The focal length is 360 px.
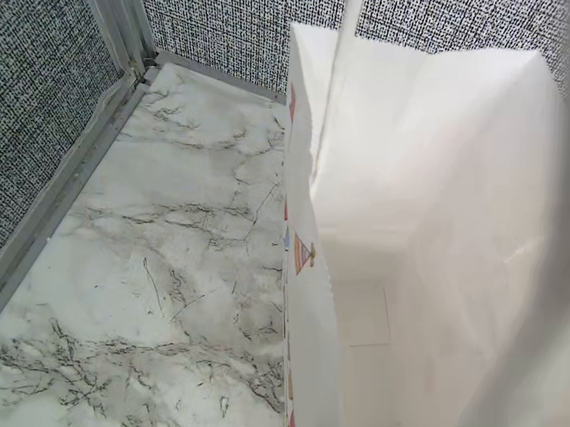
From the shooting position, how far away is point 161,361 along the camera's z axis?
1.129ft

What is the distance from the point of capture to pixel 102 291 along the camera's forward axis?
37.5cm

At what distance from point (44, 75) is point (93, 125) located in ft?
0.232

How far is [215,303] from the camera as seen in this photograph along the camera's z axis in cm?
37.0

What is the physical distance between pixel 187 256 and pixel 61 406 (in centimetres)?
15.5

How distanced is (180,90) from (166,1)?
0.097 m

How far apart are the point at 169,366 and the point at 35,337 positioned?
11.6cm

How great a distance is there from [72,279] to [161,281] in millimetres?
78

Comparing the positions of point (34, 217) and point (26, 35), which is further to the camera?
point (34, 217)

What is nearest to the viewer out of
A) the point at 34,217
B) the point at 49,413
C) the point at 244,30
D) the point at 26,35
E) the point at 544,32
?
the point at 49,413

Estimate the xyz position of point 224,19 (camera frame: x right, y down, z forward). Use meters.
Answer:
(-0.065, -0.217, 0.489)

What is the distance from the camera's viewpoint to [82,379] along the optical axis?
0.337 m

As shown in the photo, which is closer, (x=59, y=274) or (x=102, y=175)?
(x=59, y=274)

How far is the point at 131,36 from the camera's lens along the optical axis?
1.692ft

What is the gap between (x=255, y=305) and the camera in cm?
36.9

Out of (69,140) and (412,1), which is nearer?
(412,1)

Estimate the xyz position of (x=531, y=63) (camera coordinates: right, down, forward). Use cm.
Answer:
(11.6, -6.6, 15.9)

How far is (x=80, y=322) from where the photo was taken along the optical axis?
1.184ft

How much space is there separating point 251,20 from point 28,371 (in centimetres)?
41.0

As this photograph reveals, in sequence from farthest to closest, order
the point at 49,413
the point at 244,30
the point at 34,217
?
the point at 244,30, the point at 34,217, the point at 49,413

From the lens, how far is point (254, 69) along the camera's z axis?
1.712ft

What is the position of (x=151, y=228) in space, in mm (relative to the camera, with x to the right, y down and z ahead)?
(-131, 18, 407)

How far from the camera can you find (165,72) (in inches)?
20.08
